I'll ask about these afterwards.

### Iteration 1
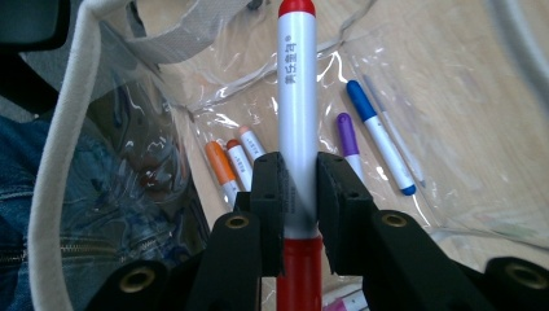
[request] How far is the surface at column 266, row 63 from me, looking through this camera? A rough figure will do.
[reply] 13 inches
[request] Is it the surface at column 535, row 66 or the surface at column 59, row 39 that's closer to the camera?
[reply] the surface at column 535, row 66
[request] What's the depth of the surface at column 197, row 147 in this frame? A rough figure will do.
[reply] 12 inches
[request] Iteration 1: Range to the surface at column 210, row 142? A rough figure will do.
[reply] 12 inches

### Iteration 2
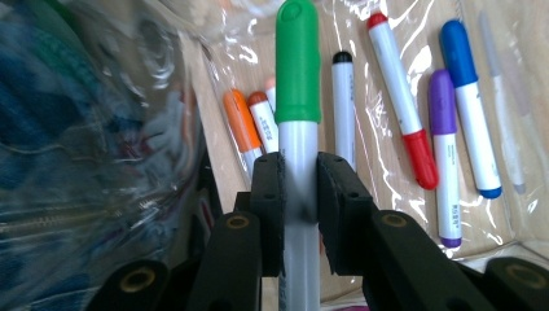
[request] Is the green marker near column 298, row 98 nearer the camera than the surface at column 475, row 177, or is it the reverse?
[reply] the green marker near column 298, row 98
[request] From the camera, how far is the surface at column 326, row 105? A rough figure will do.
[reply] 9 inches
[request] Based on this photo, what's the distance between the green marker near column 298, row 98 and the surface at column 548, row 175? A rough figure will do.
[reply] 9 inches
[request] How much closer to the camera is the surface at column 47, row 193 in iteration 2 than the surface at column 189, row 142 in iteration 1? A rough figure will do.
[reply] 5 inches
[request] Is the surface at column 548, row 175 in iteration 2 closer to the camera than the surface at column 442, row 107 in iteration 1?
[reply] yes
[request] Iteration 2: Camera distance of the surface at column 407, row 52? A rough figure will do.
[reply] 8 inches
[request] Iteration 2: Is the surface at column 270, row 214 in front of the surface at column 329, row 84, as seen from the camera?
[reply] yes
